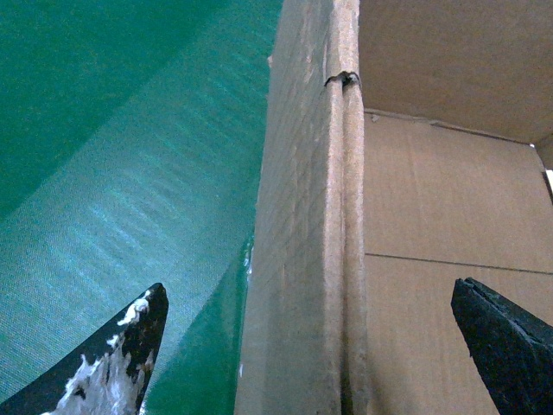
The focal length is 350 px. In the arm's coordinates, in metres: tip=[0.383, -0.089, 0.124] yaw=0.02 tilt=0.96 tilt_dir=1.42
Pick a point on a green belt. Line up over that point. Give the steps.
Green belt: pixel (104, 173)
Where the gripper would land: (314, 294)
Offset right in the picture ≈ -0.114 m
Offset up in the picture ≈ 0.124 m
Picture right, in the arm's axes = (cos(yaw), sin(yaw)) = (cos(0.02), sin(0.02)) = (1.000, 0.020)
Picture up, in the arm's axes = (-sin(yaw), cos(yaw)) = (-0.020, 1.000)
Move = offset right · picture right + offset up · picture up = -0.114 · (1.000, 0.020) + 0.124 · (-0.020, 1.000) = (-0.116, 0.122) m
Target = tip + move = (0.383, -0.089) + (-0.116, 0.122) = (0.267, 0.033) m
Length of the move = √((-0.116)² + 0.122²) = 0.168 m
Lined up before moving (within 0.02 m)? 0.168 ≥ 0.02, so no
